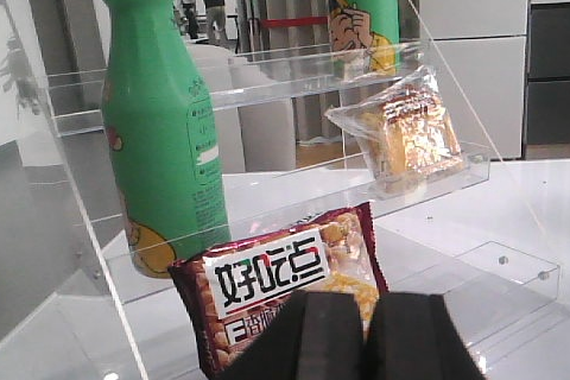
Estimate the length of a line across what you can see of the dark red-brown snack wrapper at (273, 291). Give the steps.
Physical span ≈ 13.3 cm
Opposite edges: (191, 319), (376, 258)
Span in the image = √((376 − 191)² + (319 − 258)²) = 195 px
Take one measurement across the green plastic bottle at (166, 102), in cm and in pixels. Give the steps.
Physical span ≈ 6.3 cm
Opposite edges: (103, 116), (209, 94)
Span in the image = √((209 − 103)² + (116 − 94)²) = 108 px
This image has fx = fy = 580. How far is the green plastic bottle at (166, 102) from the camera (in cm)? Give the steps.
Distance from the camera = focal length × physical span / span in the image = 580 × 6.3 / 108 = 33.8 cm
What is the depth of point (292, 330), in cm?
9.9
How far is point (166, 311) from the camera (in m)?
0.540
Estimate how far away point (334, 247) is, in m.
0.390
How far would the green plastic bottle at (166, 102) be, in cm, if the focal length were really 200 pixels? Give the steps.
Distance from the camera = focal length × physical span / span in the image = 200 × 6.3 / 108 = 11.7 cm
